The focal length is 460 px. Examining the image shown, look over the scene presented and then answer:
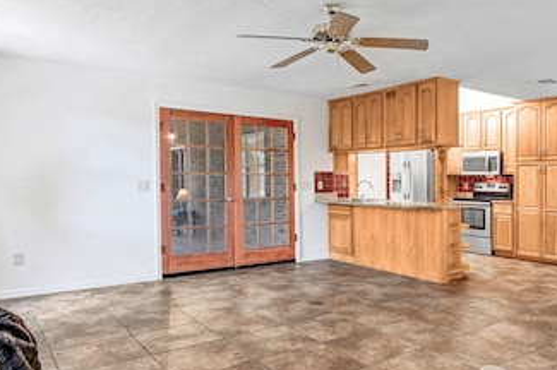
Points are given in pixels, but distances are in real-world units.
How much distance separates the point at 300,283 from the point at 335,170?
227 centimetres

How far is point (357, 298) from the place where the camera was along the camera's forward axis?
4.51 m

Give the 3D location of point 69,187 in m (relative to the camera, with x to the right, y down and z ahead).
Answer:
(-2.13, 0.02, 5.23)

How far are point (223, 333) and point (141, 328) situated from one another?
701 mm

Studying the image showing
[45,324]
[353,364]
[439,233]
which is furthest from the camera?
[439,233]

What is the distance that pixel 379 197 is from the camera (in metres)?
6.87

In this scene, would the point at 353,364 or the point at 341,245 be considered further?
the point at 341,245

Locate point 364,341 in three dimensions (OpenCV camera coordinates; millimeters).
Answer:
(642, 1134, 3313)

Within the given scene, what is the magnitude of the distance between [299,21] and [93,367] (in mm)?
2703

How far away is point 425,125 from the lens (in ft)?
16.9

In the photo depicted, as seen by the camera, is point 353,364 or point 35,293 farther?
point 35,293

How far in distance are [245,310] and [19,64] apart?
3329 mm

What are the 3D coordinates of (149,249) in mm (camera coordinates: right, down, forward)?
(-1433, 740, 5666)

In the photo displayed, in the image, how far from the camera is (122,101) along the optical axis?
5.49m

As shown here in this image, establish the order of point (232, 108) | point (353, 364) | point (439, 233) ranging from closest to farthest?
point (353, 364) → point (439, 233) → point (232, 108)

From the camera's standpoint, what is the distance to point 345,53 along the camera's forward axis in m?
3.26

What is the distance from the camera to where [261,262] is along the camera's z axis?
6.43 meters

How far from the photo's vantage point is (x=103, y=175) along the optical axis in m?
5.41

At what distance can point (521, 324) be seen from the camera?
3.50m

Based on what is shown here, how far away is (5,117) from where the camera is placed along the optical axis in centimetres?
495

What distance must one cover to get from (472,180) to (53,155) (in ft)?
19.3

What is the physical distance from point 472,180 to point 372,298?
3.78 m

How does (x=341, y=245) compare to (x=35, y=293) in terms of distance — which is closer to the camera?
(x=35, y=293)
